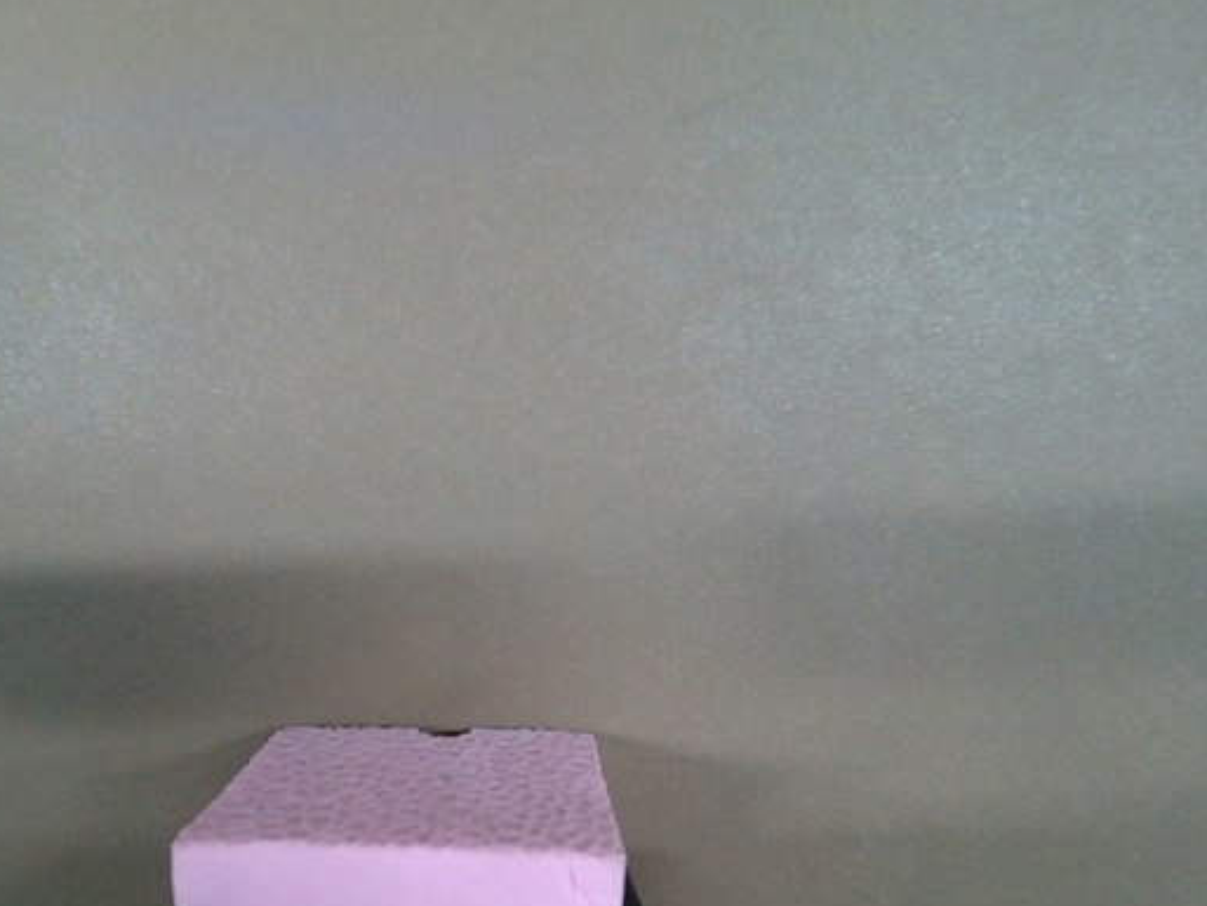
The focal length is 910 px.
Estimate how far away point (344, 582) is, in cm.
17.3
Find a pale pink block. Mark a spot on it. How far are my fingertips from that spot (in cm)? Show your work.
Where the fingertips would meet: at (421, 881), depth ≈ 16.4 cm
Pale pink block: at (363, 850), depth ≈ 11.0 cm
Ahead = object depth - fingertip depth = 11.0 - 16.4 = -5.4 cm
Right of the fingertips ≈ -0.3 cm
Down from the fingertips ≈ -2.3 cm
Total distance = √(ahead² + right² + down²) = √((-5.4)² + (-0.3)² + (-2.3)²) = 5.9 cm
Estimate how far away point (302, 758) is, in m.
0.148
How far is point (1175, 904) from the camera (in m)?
0.169
